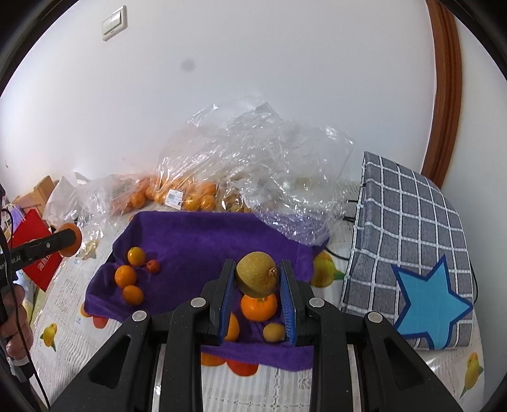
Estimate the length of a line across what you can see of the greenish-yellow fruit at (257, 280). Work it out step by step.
Physical span: about 2.8 cm
Edges: (257, 251), (257, 297)
Span in pixels = 297 - 251 = 46 px
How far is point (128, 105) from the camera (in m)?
0.37
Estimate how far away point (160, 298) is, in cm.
24.6
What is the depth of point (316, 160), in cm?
25.5
